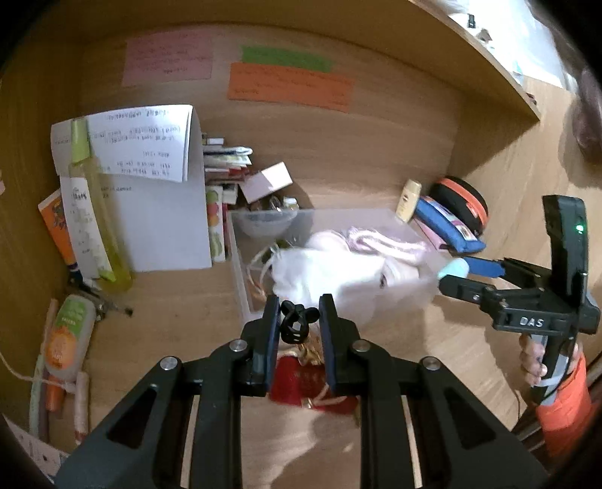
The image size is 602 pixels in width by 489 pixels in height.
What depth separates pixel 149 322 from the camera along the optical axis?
0.208 m

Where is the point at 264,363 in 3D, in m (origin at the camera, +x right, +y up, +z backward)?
(-0.012, -0.040, -0.070)

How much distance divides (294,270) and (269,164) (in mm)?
235

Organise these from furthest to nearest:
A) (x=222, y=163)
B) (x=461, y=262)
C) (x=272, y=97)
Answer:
(x=272, y=97) > (x=222, y=163) > (x=461, y=262)

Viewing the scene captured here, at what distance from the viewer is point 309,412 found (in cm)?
16.5

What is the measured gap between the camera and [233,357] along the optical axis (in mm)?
68

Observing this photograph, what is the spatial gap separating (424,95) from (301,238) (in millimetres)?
399

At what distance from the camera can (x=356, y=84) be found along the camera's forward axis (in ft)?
1.065

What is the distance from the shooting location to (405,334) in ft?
0.809

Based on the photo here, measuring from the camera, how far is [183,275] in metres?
0.277

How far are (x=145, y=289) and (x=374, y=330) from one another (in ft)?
0.947

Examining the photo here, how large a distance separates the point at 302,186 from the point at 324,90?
0.587ft

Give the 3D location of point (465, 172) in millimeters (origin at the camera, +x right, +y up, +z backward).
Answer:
(394, 171, -433)

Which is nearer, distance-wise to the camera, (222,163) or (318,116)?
(222,163)

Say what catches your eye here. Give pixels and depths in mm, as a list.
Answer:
- red pouch [301,388]: 175 mm
- small black clip [295,319]: 112 mm

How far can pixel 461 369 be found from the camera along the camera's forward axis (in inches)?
7.92

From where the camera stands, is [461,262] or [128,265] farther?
[128,265]

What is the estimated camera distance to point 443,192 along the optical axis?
0.437 m
